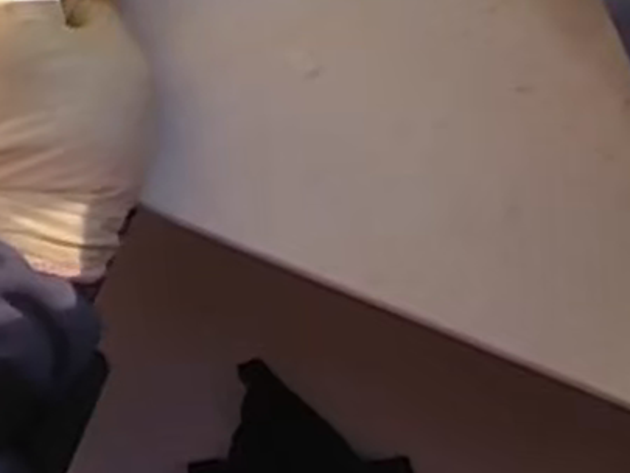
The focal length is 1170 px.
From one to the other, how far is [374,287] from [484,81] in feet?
0.24

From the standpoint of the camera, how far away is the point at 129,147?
1.193 ft

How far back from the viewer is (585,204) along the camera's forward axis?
1.282ft

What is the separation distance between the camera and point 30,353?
0.34 meters

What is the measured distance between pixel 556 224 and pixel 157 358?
8.14 inches

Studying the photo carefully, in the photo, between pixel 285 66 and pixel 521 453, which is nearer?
pixel 285 66

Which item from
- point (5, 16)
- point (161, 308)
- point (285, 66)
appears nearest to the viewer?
point (5, 16)

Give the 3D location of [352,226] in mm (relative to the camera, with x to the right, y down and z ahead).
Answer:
(12, -3, 388)

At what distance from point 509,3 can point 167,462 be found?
25.7 cm

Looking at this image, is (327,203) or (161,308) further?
(161,308)

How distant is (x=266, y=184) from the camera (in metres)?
0.39

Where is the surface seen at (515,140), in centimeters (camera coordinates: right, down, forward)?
(6.3, -3.0, 38.6)

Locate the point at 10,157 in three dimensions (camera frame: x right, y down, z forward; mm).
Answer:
(-90, -23, 340)

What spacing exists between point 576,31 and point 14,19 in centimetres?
17.4

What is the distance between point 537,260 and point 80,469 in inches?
9.62

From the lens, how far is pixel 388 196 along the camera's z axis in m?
0.39

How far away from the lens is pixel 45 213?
1.131ft

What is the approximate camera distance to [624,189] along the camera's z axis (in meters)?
0.39

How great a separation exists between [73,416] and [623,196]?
197 mm

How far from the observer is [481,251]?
38.9 cm

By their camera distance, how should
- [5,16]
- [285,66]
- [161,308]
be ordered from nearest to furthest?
[5,16] < [285,66] < [161,308]

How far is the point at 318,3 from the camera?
1.244ft
